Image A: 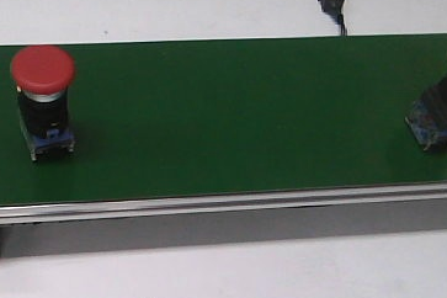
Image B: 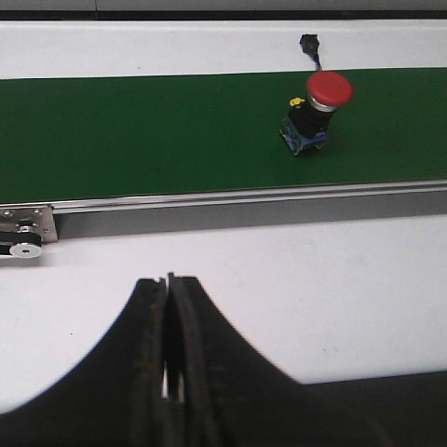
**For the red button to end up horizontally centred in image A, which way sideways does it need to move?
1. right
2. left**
1. right

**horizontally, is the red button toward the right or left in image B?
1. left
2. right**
2. right

